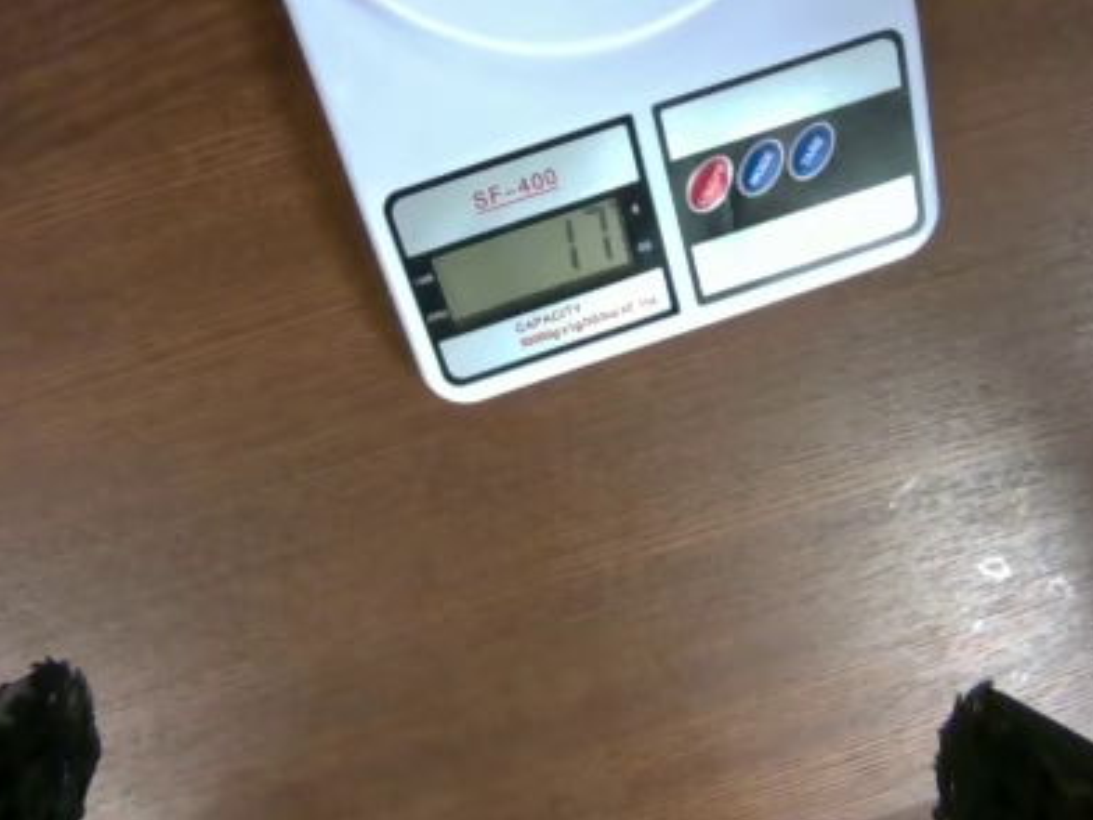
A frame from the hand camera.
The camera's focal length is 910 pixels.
From the camera's view, does putting your hand on the left side of the display located at column 561, row 252 and pushing move the display located at column 561, row 252 toward the TARE button located at column 759, row 174?
Yes.
When pixel columns are numbered from the right, which object has the smaller column index, the display located at column 561, row 252 or the TARE button located at column 759, row 174?
The TARE button.
